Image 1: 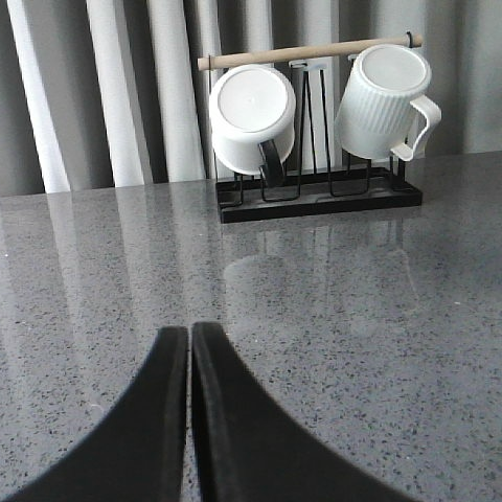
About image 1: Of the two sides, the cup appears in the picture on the right.
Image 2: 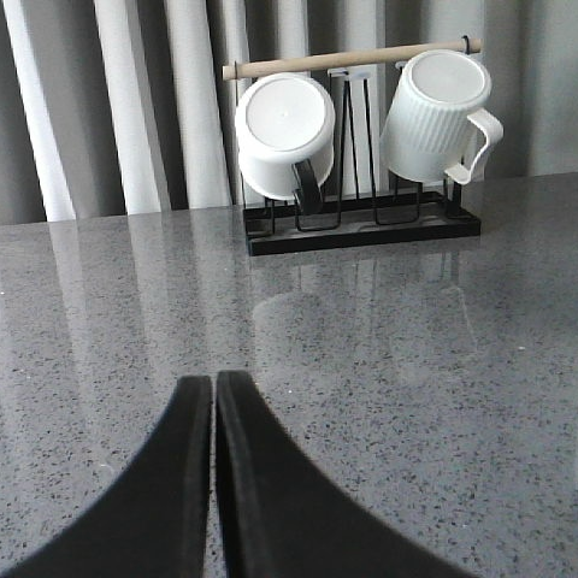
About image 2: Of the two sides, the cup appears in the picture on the right.
